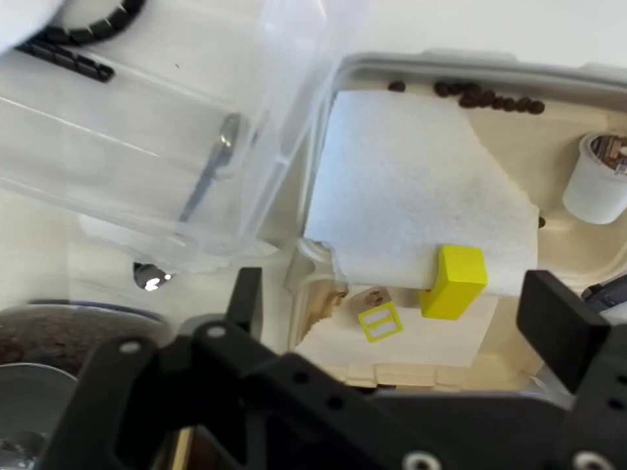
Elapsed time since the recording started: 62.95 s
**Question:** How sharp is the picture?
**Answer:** Slightly soft and a bit blurry.

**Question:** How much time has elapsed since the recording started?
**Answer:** 62.95 seconds have elapsed since the recording started.

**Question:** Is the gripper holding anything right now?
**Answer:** No, the gripper's jaws are open and don't appear to be holding anything.

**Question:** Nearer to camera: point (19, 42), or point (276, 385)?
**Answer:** When point (19, 42) and point (276, 385) are compared by distance to the camera, the closer is point (276, 385).

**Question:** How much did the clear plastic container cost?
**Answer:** Can't tell from the photo.

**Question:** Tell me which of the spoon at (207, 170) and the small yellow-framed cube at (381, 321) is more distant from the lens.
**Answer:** Between the small yellow-framed cube at (381, 321) and the spoon at (207, 170), the one that lies farther from the camera is the small yellow-framed cube.

